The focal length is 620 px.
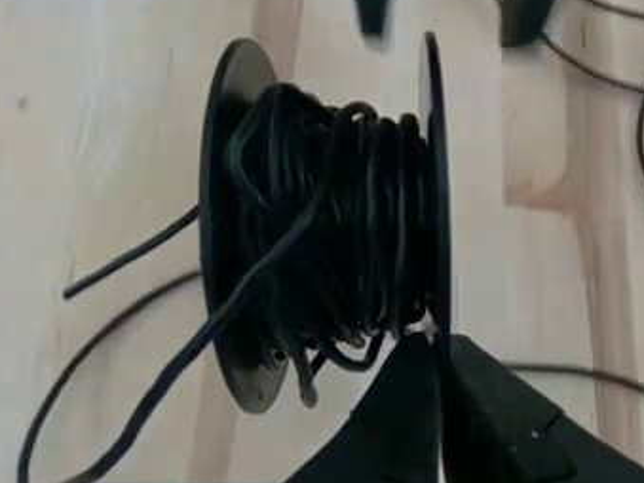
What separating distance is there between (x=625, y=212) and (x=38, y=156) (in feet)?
0.617

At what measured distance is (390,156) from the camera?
0.352 ft

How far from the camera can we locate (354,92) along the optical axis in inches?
8.13

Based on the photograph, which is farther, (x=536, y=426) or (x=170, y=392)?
(x=170, y=392)

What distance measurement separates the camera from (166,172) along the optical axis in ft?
0.631

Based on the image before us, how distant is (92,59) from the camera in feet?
0.667

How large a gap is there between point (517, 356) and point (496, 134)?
76 mm

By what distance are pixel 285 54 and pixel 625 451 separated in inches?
6.55

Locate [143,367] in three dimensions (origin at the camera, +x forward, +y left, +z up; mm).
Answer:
(173, 49, -35)

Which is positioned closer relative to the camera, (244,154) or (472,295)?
(244,154)

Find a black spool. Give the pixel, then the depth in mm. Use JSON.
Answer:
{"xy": [323, 212], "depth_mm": 103}

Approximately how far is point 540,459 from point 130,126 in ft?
0.554

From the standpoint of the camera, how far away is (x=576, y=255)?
0.192 m

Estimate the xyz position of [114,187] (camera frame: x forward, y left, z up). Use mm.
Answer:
(190, 61, 16)

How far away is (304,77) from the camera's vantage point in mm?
207

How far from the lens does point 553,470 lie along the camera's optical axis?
0.058 meters

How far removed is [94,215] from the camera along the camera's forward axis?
7.33 inches

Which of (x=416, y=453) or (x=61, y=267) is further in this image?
(x=61, y=267)
